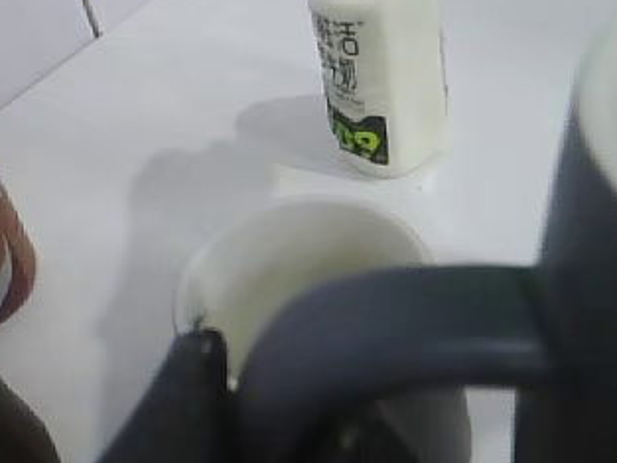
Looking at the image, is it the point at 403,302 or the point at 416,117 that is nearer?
the point at 403,302

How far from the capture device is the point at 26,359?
412mm

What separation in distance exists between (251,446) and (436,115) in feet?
1.258

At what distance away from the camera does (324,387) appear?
0.277ft

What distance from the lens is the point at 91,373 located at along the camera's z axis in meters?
0.399

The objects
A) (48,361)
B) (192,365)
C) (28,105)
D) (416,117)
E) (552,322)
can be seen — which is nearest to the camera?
(552,322)

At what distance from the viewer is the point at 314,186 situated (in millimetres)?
468

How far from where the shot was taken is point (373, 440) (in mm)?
93

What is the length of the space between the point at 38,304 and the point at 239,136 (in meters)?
0.138

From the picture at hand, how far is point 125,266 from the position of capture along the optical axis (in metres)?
0.443

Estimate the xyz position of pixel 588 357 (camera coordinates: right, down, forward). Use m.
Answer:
(0.022, 0.010, 0.081)

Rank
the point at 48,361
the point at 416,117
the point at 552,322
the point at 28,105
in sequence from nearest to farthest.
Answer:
1. the point at 552,322
2. the point at 48,361
3. the point at 416,117
4. the point at 28,105

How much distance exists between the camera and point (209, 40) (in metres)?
0.577

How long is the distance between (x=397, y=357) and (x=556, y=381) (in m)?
0.013

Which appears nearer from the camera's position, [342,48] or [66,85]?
[342,48]

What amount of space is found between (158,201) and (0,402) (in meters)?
0.172

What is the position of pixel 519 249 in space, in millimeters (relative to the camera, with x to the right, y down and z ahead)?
(88, 7, 417)

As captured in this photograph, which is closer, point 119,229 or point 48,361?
point 48,361

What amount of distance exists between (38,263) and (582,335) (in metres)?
0.402

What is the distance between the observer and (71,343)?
16.26 inches

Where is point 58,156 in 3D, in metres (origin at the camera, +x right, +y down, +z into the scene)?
(-0.135, -0.040, 0.515)

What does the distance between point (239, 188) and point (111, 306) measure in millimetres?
90

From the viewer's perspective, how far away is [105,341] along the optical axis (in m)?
0.410
